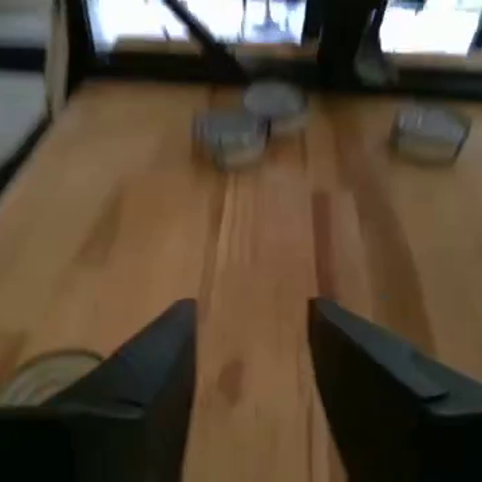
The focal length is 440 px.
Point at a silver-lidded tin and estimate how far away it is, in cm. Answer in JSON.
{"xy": [430, 133], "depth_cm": 47.7}
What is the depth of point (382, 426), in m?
0.07
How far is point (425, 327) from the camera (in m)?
0.34
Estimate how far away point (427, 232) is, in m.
0.41
